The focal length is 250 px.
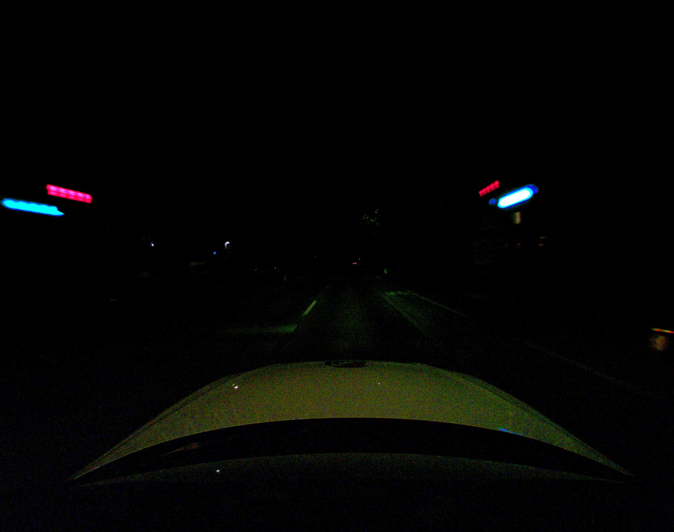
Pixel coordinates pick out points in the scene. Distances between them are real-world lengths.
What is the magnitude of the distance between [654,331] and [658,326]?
0.50 meters

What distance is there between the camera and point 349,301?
33.3 feet

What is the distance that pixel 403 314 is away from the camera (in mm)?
7188

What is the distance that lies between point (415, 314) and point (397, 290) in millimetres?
5703

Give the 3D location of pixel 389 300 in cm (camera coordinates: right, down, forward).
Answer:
(180, 135, 947)

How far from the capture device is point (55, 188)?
4.38 m

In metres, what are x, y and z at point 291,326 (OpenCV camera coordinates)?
(-1.22, 1.51, 6.17)

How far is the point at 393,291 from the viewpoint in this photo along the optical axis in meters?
12.3

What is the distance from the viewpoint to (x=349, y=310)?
8.27m

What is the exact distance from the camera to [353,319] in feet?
22.7

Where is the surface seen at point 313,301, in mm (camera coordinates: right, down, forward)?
(-1131, 1480, 10151)

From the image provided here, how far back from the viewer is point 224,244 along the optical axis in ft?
173

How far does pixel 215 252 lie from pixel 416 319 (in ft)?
164

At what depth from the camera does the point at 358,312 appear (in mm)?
7853

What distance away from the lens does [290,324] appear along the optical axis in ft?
20.8
